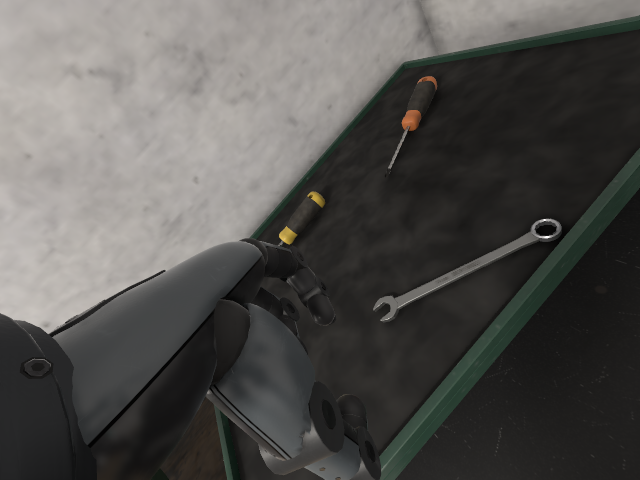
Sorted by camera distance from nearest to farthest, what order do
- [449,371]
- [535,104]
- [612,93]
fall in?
[449,371] < [612,93] < [535,104]

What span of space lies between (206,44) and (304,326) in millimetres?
461

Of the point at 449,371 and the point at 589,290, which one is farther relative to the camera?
the point at 589,290

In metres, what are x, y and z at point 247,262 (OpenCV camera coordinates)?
(-0.029, 0.009, 0.110)

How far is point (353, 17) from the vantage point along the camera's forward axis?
0.528 meters

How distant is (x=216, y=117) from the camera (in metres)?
0.486

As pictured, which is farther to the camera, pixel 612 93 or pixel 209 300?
pixel 612 93

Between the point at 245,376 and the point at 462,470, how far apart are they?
1.061 feet

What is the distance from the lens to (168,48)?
0.422 meters

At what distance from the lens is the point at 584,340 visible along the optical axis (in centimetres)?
27.6

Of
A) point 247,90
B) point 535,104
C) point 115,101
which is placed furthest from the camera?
point 247,90

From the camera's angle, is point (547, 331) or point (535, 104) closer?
point (547, 331)

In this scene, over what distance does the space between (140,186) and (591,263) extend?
0.640m

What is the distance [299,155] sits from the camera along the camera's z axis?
58.3 cm

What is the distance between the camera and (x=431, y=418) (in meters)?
0.226

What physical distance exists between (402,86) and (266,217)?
0.389m

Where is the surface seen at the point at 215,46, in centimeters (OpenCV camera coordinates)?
(-16.9, -31.2, 44.7)

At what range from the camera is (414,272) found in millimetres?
311

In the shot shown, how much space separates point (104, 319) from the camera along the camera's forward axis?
0.204 feet

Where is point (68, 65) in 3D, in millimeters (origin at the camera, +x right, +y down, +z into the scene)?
(-345, -239, 380)

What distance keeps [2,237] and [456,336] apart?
62.8 cm

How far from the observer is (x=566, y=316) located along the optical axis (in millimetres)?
295

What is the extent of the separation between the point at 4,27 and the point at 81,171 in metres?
0.180
